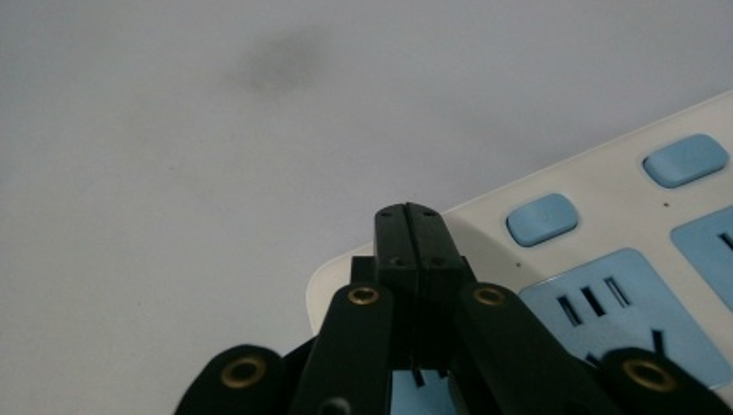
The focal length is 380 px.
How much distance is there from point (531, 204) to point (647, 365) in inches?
2.29

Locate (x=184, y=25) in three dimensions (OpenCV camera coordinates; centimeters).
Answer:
(-13.0, -13.1, 26.8)

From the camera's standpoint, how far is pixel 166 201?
7.51 inches

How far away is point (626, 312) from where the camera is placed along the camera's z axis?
3.54 inches

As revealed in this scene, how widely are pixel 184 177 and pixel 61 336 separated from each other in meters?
0.090

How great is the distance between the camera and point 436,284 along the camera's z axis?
0.074 metres

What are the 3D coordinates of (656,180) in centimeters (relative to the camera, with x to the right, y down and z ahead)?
(8.0, -0.7, 10.3)

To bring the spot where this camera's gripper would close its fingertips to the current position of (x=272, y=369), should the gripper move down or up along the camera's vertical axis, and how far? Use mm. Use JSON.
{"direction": "down", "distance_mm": 18}

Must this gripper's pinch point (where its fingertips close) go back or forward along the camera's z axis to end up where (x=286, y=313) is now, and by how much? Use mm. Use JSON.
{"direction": "forward", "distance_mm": 32}

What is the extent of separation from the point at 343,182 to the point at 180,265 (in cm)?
8.3

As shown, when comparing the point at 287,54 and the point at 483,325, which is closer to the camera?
the point at 483,325

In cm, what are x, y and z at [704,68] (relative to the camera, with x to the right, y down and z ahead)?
(13.1, -5.4, 14.5)

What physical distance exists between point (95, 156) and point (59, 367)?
122mm

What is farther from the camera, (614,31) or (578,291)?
(614,31)

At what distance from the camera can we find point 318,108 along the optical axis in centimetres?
19.1

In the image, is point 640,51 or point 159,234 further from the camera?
point 159,234

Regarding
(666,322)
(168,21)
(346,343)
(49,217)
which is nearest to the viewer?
(346,343)

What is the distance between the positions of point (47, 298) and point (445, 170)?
7.91 inches

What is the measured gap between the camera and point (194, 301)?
159mm

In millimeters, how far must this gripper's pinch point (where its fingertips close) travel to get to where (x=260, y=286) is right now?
71

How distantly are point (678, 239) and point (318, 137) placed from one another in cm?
14.0

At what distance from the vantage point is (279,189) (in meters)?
0.173

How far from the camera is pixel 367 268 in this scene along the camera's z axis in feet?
0.286

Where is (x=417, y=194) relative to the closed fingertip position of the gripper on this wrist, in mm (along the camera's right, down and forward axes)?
(12, -12, 40)

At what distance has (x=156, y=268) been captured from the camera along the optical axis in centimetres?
17.3

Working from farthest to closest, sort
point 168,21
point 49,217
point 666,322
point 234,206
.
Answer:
1. point 168,21
2. point 49,217
3. point 234,206
4. point 666,322

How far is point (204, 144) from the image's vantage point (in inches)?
7.96
